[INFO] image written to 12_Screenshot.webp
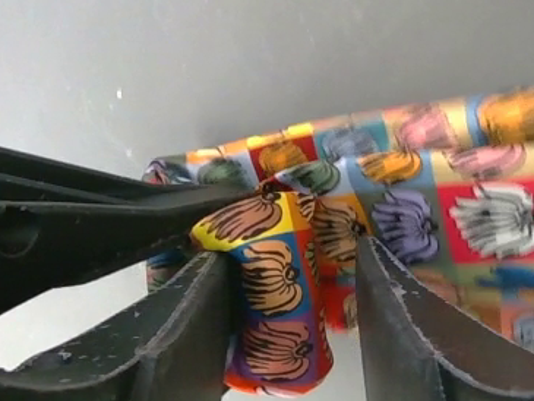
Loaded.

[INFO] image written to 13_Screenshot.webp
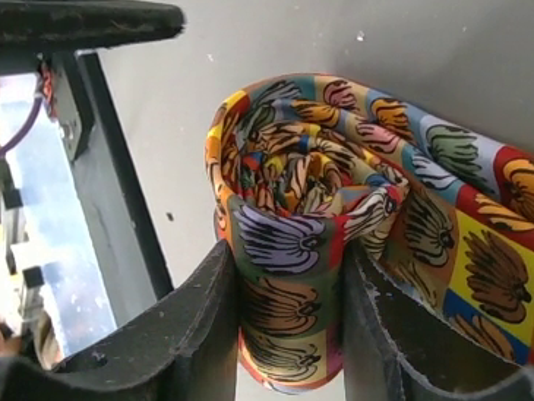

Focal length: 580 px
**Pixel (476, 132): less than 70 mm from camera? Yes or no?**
No.

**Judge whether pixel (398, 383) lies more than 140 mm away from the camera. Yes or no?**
No.

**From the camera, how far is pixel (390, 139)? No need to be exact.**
Somewhere near 129 mm.

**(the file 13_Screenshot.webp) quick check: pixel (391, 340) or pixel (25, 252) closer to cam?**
That's pixel (391, 340).

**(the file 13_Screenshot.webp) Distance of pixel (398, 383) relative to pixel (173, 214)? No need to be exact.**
Around 247 mm.

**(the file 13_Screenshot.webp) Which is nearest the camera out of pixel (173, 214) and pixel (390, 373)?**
Pixel (390, 373) is nearer.

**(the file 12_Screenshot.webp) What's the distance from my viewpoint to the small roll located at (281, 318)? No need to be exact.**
Somewhere near 135 mm.

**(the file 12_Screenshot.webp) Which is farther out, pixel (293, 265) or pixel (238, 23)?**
Farther: pixel (238, 23)

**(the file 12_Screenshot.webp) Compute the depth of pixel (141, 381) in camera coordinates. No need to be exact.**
Around 71 mm.

